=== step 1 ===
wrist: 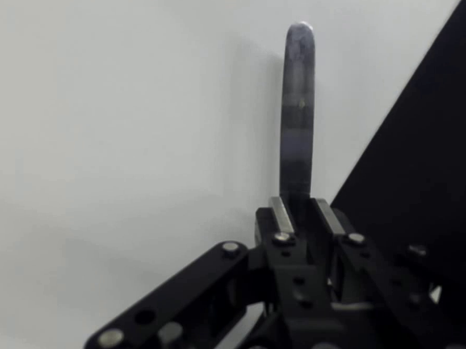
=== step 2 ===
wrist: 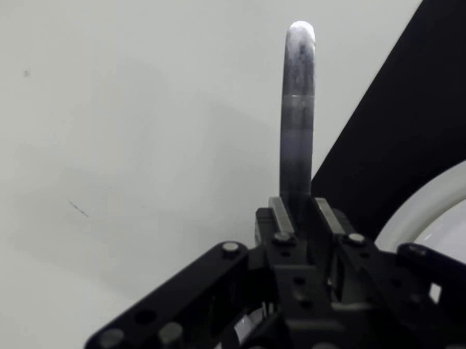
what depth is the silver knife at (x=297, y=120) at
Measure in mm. 163 millimetres
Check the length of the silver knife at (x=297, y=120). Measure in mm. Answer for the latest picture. 79 millimetres
